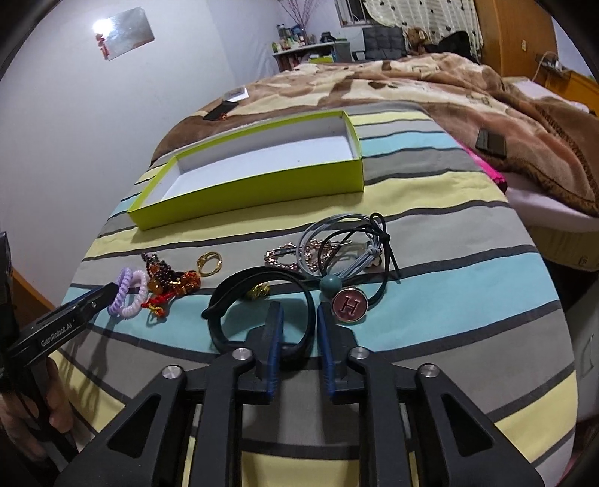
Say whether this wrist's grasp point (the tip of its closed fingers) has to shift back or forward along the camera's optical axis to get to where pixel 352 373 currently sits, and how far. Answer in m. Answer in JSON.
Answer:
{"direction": "back", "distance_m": 0.059}

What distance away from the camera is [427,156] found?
20.6 centimetres

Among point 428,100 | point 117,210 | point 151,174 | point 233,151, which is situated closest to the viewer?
point 233,151

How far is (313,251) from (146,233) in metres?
0.219

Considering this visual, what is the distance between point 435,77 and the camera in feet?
2.081

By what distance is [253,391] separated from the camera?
62 mm

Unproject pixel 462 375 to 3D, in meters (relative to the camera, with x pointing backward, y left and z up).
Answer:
(-0.084, -0.086, -0.065)

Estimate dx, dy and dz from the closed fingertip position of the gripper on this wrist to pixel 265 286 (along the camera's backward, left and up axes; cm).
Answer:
(-2.0, 2.2, 1.4)

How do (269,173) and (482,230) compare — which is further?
(269,173)

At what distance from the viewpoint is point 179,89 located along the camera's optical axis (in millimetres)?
1228

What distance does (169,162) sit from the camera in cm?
31.0

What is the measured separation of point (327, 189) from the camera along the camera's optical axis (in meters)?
0.194

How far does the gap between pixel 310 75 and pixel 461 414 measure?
130.0 cm

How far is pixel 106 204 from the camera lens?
3.537 ft

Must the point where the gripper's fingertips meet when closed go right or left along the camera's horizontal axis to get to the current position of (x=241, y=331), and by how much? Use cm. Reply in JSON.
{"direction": "left", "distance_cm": 3.7}

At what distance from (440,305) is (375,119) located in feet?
0.996

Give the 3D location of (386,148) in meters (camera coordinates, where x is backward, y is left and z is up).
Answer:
(-0.233, -0.102, 0.119)

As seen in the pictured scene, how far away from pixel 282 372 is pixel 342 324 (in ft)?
0.143

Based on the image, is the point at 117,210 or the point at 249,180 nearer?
the point at 249,180

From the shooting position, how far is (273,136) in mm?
296

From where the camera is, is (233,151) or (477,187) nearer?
(477,187)

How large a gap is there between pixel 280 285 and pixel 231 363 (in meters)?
0.084

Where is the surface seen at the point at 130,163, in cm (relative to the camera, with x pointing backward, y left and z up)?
(-114.6, 111.0, 58.1)

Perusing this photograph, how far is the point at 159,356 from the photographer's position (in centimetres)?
13.3

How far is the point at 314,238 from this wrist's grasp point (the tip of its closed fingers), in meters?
0.061

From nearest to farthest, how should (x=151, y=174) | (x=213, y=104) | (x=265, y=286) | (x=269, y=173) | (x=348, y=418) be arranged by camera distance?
1. (x=348, y=418)
2. (x=265, y=286)
3. (x=269, y=173)
4. (x=151, y=174)
5. (x=213, y=104)

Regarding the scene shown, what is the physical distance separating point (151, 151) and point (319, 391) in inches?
67.82
